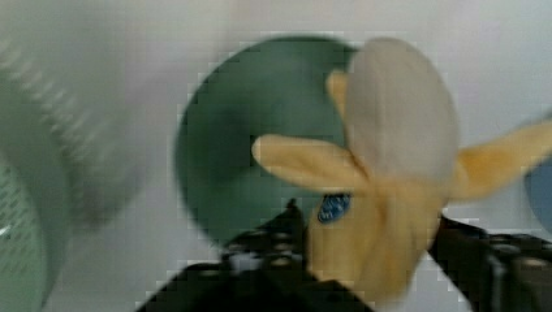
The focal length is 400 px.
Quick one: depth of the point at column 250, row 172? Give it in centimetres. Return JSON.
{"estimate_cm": 26.7}
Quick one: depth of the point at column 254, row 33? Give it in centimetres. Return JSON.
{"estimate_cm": 28.9}
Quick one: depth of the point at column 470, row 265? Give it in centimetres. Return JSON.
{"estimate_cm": 13.2}
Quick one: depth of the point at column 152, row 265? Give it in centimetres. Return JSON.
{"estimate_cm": 26.2}
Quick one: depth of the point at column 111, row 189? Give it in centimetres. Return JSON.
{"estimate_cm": 27.5}
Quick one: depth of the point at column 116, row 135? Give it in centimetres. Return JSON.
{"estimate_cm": 28.1}
